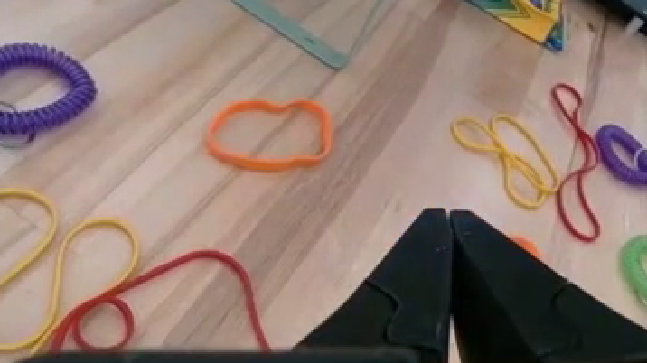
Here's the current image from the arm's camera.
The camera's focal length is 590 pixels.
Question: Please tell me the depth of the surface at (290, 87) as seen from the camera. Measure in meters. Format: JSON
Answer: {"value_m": 0.331}

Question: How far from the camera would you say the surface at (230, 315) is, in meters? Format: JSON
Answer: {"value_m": 0.244}

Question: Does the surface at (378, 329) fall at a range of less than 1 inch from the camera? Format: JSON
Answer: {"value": false}

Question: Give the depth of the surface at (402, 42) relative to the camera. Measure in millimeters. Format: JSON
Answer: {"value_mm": 394}

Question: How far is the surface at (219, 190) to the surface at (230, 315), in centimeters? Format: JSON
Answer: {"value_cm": 6.0}

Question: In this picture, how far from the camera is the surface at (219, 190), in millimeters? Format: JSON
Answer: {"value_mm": 277}

